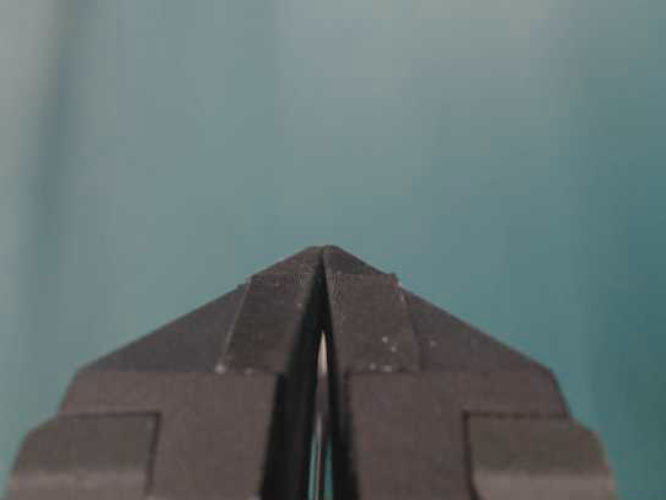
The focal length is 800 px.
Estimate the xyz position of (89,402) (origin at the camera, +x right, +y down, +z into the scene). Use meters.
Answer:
(-0.024, 0.015, 0.077)

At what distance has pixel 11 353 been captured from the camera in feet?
0.897

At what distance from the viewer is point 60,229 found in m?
0.294

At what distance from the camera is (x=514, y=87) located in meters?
0.338

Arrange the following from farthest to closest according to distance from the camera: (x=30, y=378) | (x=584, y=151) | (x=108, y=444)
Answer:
(x=584, y=151) > (x=30, y=378) > (x=108, y=444)

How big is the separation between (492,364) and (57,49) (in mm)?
294

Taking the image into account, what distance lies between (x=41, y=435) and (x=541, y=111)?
29.4cm

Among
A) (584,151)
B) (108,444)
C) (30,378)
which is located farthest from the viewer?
(584,151)

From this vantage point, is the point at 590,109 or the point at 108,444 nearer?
the point at 108,444

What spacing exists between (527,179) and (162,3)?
0.568 feet

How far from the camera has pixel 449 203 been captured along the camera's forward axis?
1.015ft

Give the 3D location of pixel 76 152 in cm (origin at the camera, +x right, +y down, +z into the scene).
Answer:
(-9.9, -3.8, 31.0)

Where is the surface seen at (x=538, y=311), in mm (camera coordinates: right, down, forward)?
(75, 22, 292)

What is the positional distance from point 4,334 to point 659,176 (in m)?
0.255

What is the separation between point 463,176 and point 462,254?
3.5cm

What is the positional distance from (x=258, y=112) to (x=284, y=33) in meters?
0.043

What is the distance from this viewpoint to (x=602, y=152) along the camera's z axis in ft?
1.064

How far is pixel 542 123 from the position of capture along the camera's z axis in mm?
330

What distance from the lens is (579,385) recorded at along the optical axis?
0.923 ft

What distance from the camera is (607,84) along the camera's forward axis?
34.1cm

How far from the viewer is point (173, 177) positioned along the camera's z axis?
30.7 centimetres
